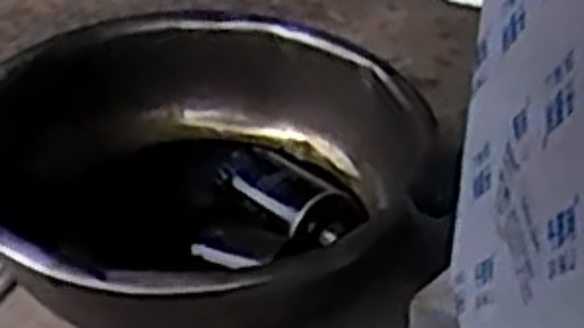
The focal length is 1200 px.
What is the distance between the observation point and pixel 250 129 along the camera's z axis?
1109 mm

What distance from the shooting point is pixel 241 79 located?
1106 millimetres

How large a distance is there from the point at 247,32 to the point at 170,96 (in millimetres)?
92

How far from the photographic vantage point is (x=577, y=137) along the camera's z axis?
0.31 metres

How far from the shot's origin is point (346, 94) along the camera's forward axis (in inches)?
41.25

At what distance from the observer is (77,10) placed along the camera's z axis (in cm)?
138.9

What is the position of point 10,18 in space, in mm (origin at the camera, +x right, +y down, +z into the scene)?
(-309, -160, 1363)

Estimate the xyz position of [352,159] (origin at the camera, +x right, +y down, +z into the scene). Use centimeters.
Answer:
(5.2, -0.4, 103.2)

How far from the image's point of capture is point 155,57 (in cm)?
112.2

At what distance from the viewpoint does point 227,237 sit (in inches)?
38.95

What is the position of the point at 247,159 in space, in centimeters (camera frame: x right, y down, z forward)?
(-3.8, -0.4, 104.4)

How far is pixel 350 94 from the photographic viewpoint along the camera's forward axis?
104.7 cm

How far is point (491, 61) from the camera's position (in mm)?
414
